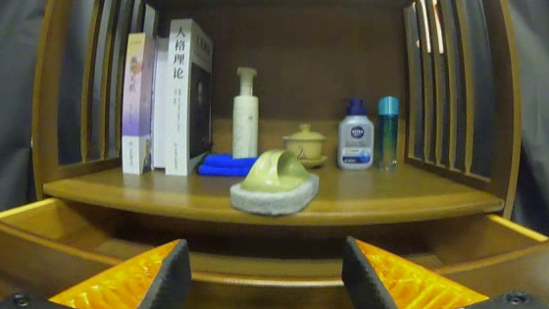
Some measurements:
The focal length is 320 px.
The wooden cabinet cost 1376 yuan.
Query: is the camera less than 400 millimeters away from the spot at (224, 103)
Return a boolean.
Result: False
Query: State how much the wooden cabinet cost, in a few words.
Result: 1376 yuan
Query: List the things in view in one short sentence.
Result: A wooden shelf holds books, a white pump bottle, a blue cloth, a lidded cup, a brush with a handle, and two other bottles, above an open drawer and between orange gripper fingers.
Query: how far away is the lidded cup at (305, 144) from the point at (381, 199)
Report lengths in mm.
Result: Around 224 millimeters
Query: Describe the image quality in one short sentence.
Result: The image is slightly soft and grainy, with fairly dim indoor lighting.
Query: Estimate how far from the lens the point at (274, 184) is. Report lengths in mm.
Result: Around 291 millimeters
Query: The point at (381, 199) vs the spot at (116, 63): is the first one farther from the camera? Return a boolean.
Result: False
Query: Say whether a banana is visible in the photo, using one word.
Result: No
